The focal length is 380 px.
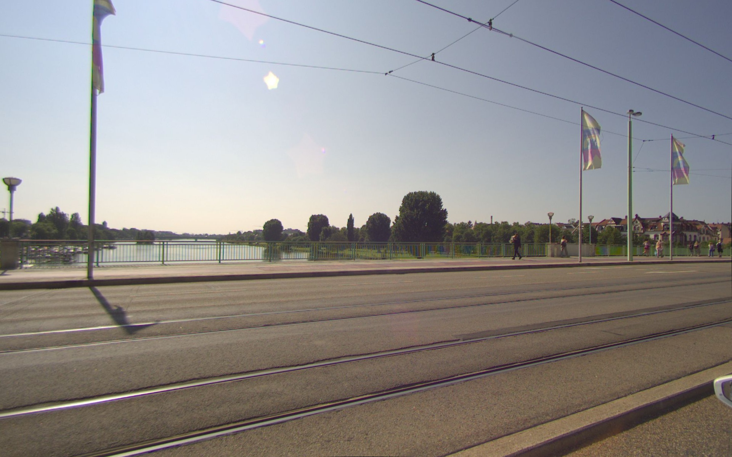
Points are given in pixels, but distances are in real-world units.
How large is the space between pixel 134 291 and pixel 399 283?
24.8ft

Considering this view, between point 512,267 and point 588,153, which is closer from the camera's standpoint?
point 512,267

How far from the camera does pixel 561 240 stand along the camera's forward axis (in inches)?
1175

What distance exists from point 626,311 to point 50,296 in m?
12.8

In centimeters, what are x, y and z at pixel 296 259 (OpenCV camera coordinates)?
(-389, 143, 2002)

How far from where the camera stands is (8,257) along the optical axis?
48.5 ft

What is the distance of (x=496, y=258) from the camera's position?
24106 millimetres

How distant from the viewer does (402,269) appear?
1761 centimetres

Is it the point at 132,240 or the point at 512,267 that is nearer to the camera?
the point at 132,240

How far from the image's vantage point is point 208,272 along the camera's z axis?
13.8 metres

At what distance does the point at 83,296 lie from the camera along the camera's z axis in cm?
905

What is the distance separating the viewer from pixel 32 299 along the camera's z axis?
28.2ft

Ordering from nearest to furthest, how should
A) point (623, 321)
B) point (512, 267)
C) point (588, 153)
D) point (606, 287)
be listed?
point (623, 321) → point (606, 287) → point (512, 267) → point (588, 153)

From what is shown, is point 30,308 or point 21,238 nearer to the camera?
point 30,308

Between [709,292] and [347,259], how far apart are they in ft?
48.1

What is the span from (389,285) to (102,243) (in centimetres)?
1319

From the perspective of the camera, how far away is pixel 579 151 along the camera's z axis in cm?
2499

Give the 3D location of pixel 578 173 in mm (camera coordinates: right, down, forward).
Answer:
(14031, -3706, 25067)

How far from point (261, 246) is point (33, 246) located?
9184 mm

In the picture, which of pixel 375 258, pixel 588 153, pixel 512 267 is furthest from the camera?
pixel 588 153

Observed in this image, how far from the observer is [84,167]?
1222cm

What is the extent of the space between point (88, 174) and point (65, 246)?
5.58 m

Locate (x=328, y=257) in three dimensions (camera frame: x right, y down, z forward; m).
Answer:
(-2.32, 1.45, 21.49)
